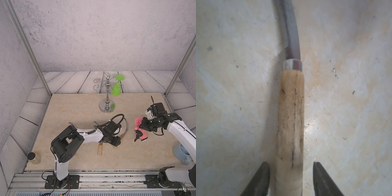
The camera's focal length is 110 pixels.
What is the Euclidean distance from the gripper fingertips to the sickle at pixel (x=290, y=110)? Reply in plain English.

The Euclidean distance from the gripper fingertips to the sickle at pixel (x=290, y=110) is 0.049 m.

